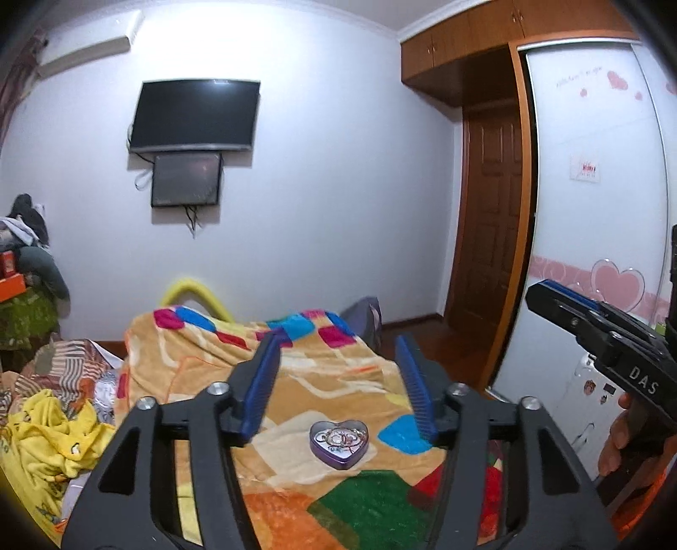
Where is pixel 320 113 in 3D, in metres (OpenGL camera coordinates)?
(-0.114, 1.005, -1.415)

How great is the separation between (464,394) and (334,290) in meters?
1.72

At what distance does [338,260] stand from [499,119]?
1.73 metres

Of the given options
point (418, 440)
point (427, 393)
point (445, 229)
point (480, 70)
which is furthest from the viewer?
point (445, 229)

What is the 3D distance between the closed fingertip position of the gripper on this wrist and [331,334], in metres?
0.79

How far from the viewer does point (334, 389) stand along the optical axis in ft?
1.76

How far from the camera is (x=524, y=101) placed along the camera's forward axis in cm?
81.2

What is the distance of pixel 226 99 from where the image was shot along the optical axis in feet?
3.57

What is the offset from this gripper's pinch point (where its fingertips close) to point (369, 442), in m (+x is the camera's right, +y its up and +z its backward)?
(0.054, -0.269, -0.262)

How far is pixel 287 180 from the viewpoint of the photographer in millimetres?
1446

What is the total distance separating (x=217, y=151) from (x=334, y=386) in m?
1.28

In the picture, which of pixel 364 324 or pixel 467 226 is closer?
pixel 364 324

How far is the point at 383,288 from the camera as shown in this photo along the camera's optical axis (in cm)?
197.8

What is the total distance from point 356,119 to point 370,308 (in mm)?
1260

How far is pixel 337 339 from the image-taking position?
2.888ft

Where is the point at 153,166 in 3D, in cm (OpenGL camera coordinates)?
(-96.7, 55.4, -102.1)

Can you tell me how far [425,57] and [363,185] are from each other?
1.12 meters

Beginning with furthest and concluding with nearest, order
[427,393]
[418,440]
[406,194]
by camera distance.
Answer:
[406,194] → [418,440] → [427,393]

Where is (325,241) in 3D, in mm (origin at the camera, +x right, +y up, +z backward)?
(-86, 200, -1657)

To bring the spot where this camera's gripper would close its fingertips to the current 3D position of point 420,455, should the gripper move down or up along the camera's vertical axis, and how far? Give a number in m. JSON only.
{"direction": "down", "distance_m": 0.273}

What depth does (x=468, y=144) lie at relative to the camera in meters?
1.84

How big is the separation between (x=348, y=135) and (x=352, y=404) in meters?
1.57

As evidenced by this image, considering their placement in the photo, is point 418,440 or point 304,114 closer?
point 418,440

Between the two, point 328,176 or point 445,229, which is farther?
point 445,229

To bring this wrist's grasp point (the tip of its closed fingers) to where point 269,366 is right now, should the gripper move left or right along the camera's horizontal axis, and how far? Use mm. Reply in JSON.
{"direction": "left", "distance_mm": 26}

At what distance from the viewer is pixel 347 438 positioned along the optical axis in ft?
1.24

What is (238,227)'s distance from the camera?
1.39 m
